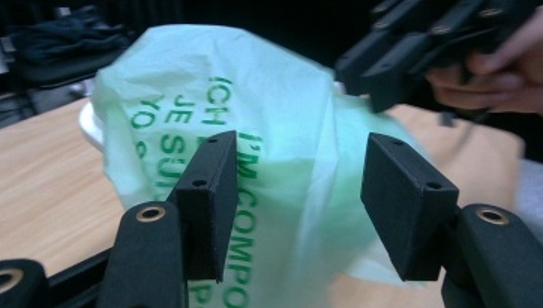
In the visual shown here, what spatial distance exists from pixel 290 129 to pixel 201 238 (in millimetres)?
70

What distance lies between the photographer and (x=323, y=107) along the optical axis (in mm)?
141

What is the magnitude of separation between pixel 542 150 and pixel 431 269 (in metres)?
1.385

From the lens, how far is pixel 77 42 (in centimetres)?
111.9

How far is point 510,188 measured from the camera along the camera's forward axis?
361 mm

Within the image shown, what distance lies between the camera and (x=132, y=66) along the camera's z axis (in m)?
0.128

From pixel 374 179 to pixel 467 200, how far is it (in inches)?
11.97

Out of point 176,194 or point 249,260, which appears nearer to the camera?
point 176,194

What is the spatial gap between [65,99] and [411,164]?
83.49 inches

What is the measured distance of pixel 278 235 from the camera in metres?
0.133

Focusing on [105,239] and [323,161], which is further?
[105,239]

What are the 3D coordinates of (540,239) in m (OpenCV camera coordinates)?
(0.860, 0.273, 1.038)

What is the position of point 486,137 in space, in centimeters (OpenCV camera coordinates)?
(29.7, -2.3, 44.6)

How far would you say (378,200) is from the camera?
0.095 meters

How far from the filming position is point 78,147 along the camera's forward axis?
0.409 m

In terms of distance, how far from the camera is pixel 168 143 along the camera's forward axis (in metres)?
0.114

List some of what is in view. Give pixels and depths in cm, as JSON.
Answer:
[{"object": "bag", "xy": [276, 104], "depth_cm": 13.9}]

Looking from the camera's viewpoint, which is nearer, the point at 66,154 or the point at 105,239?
the point at 105,239
